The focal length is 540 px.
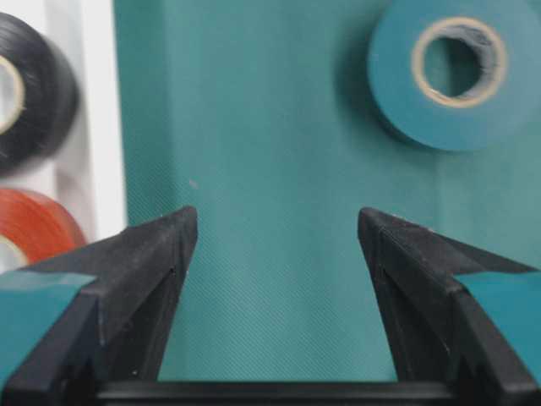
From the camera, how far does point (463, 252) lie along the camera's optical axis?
115mm

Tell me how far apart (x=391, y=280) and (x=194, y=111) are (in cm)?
13.4

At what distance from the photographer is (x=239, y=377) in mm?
239

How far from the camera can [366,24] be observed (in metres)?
0.238

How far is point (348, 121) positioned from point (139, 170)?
0.095 m

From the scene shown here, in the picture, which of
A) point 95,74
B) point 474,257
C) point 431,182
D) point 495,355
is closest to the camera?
point 495,355

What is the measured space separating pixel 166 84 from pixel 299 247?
94mm

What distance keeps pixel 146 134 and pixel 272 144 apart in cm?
5.6

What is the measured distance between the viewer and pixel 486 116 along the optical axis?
0.220 metres

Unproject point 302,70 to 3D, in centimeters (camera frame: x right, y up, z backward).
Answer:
(1.8, 5.7, -23.9)

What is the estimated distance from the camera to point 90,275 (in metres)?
0.109

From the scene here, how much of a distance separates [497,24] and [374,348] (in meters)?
0.147

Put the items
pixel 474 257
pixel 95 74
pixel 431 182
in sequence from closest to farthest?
pixel 474 257, pixel 95 74, pixel 431 182

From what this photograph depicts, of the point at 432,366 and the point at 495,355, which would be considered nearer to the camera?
the point at 495,355

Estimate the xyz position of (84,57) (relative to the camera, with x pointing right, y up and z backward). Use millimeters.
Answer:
(-78, 62, -237)

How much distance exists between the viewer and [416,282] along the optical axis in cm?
11.3

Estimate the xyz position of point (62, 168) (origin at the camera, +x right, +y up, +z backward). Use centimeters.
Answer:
(-8.8, 1.4, -23.8)

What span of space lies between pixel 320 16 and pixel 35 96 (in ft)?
0.415

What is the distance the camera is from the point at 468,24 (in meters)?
0.221

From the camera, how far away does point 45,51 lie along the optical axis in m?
0.221

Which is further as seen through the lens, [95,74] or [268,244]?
[268,244]

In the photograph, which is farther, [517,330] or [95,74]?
[95,74]

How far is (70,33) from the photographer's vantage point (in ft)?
0.781
